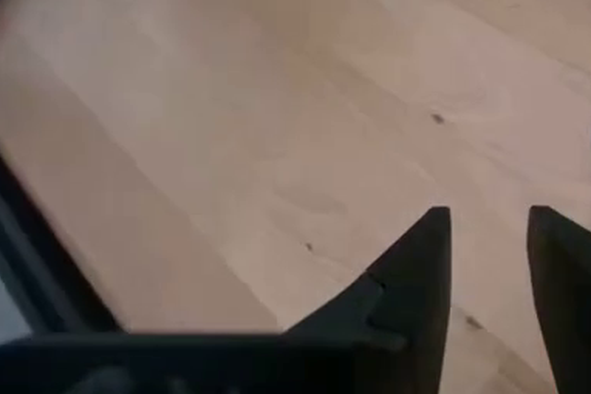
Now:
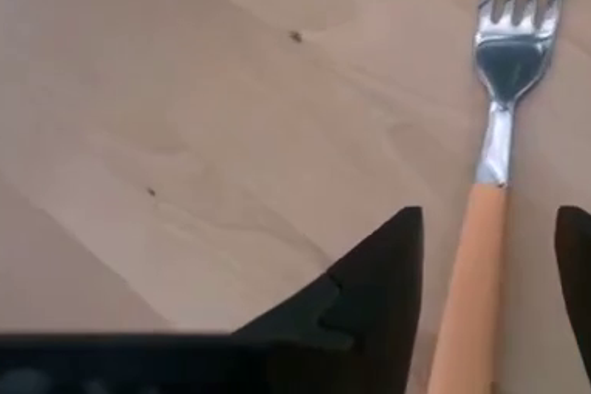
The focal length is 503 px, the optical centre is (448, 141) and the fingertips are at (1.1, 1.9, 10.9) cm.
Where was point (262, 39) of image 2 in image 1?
[406, 119]
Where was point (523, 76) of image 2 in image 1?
out of view
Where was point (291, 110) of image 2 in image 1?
[432, 180]
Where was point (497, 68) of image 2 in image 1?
out of view
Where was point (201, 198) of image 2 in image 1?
[351, 254]
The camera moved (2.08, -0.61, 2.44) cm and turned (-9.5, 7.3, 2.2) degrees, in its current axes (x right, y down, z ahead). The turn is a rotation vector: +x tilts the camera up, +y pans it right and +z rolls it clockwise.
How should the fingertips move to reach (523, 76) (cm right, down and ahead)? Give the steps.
In image 1: out of view, so can't triangulate
Estimated depth: about 15.1 cm
Right of the camera = (x - centre x) * depth / focal length = (523 - 448) * 15.1 / 503 = 2.3 cm
Down from the camera = (y - centre y) * depth / focal length = (76 - 141) * 15.1 / 503 = -2.0 cm
From the fingertips = (right, down, depth) - fingertips = (2.3, -2.0, 15.1) - (1.1, 1.9, 10.9) = (1.2, -3.9, 4.2) cm
Between the fingers? no
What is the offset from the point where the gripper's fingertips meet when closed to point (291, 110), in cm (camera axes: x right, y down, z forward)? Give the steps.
In image 1: (432, 180)
Lens distortion: small
With the camera's turn undone = (432, 180) rotated by (9.5, -7.3, -2.2) degrees = (367, 98)
Parallax in x = 367 - 291 = 76 px
Pixels from centre = 367 - 448 = -81 px
Depth = (focal length * move right - pixels from centre * move ahead) / parallax = (503 * 2.08 - (-81) * 2.44) / 76 = (1046.24 - (-197.64)) / 76 = 1243.88 / 76 = 16.4 cm
Right of the camera = (x - centre x) * depth / focal length = (291 - 448) * 16.4 / 503 = -5.1 cm
Down from the camera = (y - centre y) * depth / focal length = (110 - 141) * 16.4 / 503 = -1.0 cm
From the fingertips = (right, down, depth) - fingertips = (-5.1, -1.0, 16.4) - (1.1, 1.9, 10.9) = (-6.2, -2.9, 5.5) cm
Between the fingers? no
